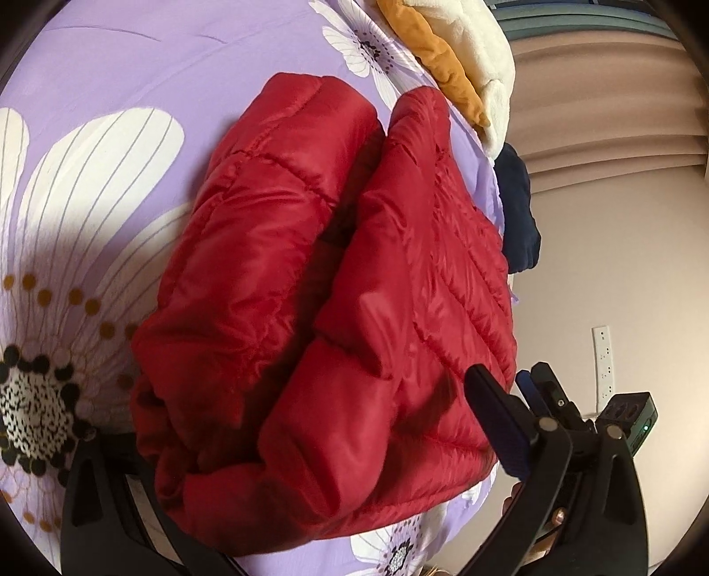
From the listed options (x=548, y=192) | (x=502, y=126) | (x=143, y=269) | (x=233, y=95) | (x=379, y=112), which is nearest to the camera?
(x=143, y=269)

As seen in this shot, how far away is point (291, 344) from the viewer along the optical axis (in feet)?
0.24

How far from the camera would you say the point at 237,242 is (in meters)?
0.07

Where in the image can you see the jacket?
[319,318]

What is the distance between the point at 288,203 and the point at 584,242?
1550 millimetres

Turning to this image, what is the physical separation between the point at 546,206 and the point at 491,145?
119.7 centimetres

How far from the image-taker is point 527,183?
1.775 ft

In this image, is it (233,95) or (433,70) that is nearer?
(233,95)

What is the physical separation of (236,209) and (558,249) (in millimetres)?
1526

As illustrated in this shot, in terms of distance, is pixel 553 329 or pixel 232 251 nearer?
pixel 232 251

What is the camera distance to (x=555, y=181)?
1167mm

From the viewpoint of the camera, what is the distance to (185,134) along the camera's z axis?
4.17 inches

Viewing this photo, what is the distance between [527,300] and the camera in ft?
3.73

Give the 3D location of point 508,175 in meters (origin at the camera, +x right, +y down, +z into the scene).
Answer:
(0.371, -0.277, 0.539)

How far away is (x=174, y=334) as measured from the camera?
62 mm

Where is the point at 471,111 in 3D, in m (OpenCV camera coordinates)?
(0.208, -0.320, 0.378)

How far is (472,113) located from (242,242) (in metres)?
0.50

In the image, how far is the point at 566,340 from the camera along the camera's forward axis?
3.034ft
